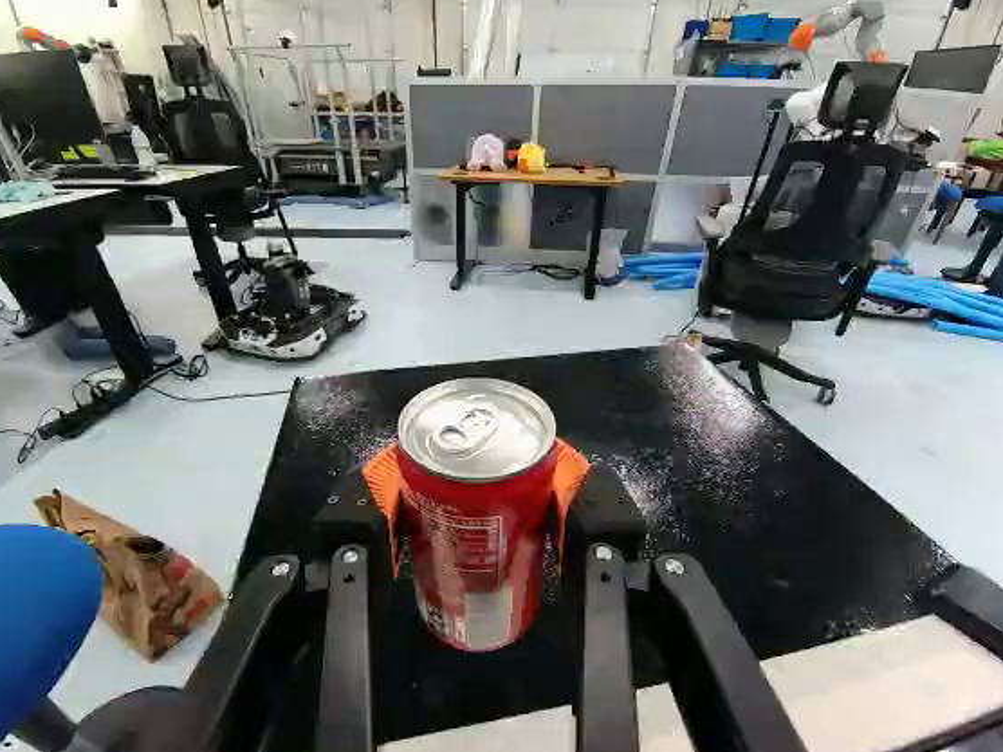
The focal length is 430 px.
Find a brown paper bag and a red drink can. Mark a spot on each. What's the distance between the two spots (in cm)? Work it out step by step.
Brown paper bag: pixel (134, 586), depth ≈ 90.0 cm
Red drink can: pixel (480, 525), depth ≈ 13.9 cm
Difference across the image ≈ 82.1 cm
Depth difference = 90.0 - 13.9 = 76.1 cm
Total distance = √(difference across the image² + depth difference²) = √(82.1² + 76.1²) = 111.9 cm
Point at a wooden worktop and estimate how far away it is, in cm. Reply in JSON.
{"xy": [594, 177], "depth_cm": 239.1}
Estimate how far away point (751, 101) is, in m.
2.499
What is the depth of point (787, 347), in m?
2.222
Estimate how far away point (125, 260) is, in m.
3.356
